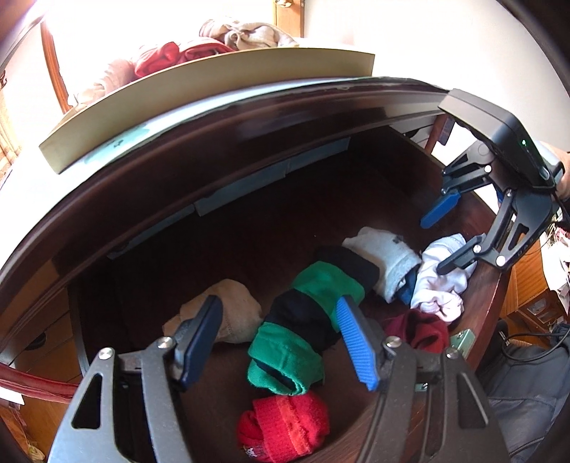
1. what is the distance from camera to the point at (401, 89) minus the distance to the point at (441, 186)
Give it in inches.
-2.3
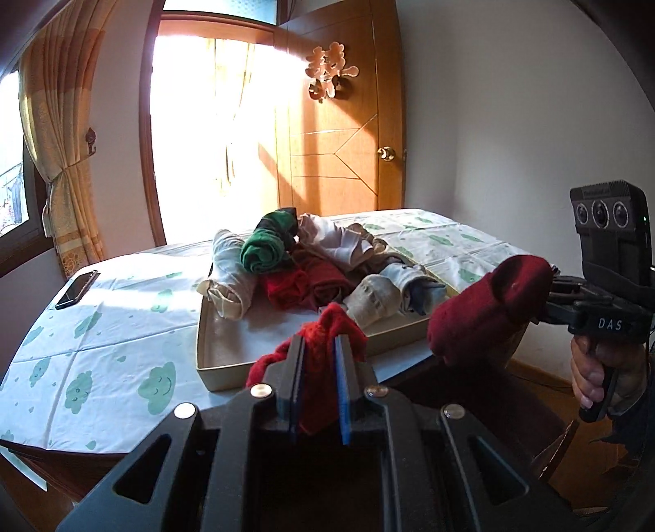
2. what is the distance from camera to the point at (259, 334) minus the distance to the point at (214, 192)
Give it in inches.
-94.3
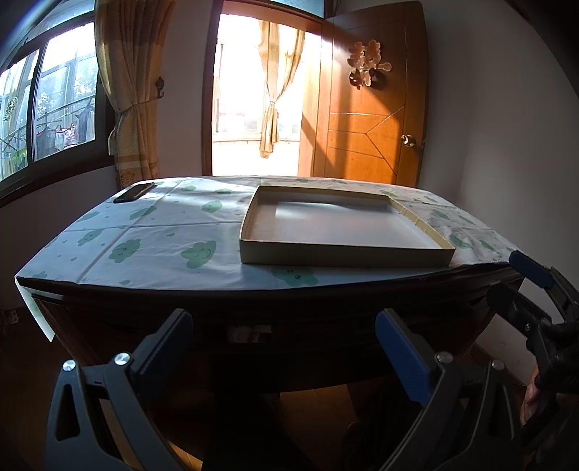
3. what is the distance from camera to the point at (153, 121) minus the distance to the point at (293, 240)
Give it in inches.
21.1
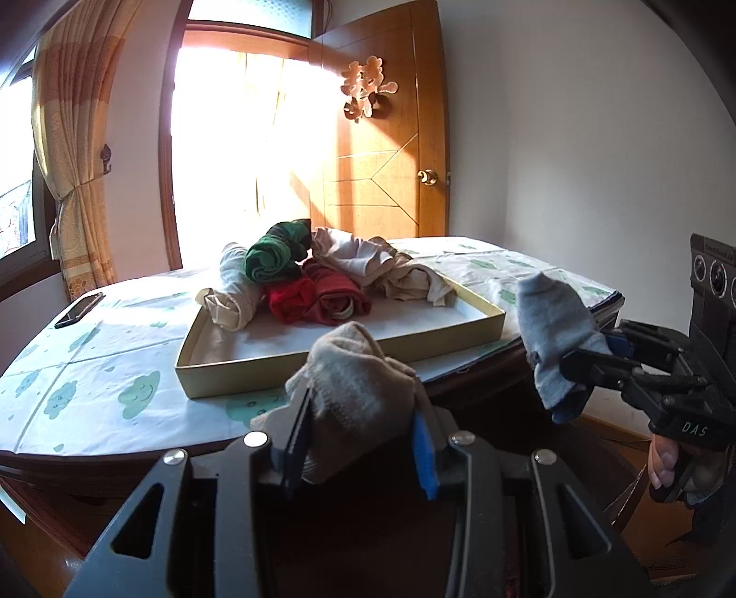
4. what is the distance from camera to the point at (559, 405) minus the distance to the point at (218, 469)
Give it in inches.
2.6
